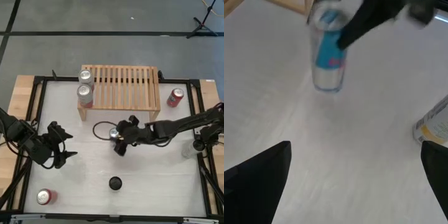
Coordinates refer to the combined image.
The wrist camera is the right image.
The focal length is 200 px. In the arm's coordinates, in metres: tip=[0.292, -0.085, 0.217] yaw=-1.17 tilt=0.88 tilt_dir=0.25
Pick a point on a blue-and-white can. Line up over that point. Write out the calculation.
Blue-and-white can: pixel (326, 57)
Spot straight below the gripper: (315, 199)
Error right in the image ~ -0.008 m (as if seen from straight overhead; perspective puts the point's pixel right of the landing spot)
Error up in the image ~ 0.146 m
Image right, in the arm's axes = (cos(yaw), sin(yaw)) = (cos(-1.17), sin(-1.17)) = (0.390, -0.921)
Image up, in the arm's axes = (-sin(yaw), cos(yaw)) = (0.921, 0.390)
Move = error right * image right + error up * image up = -0.008 * (0.390, -0.921) + 0.146 * (0.921, 0.390) = (0.131, 0.064) m
Goal = tip + move = (0.292, -0.085) + (0.131, 0.064) = (0.423, -0.021) m
Length of the move = sqrt(0.131**2 + 0.064**2) = 0.146 m
Lined up to begin with (within 0.02 m)? 0.146 >= 0.02, so no
